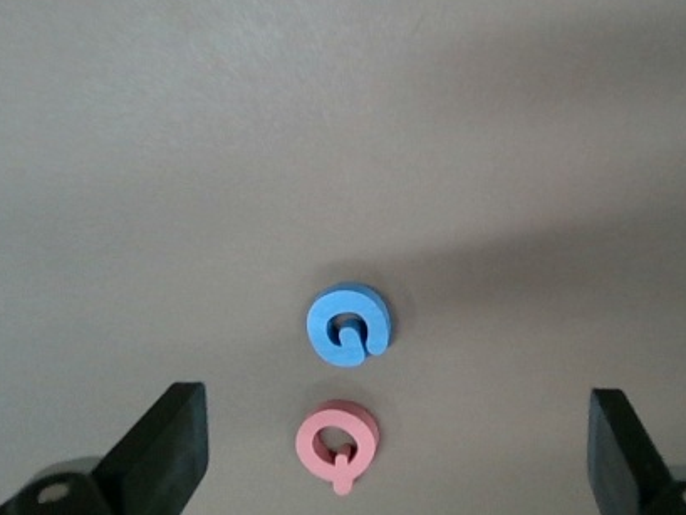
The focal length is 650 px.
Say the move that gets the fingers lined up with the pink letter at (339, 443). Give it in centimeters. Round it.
That's 3 cm to the left and 6 cm down.
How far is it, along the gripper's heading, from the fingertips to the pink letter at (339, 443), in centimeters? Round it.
Approximately 10 cm.
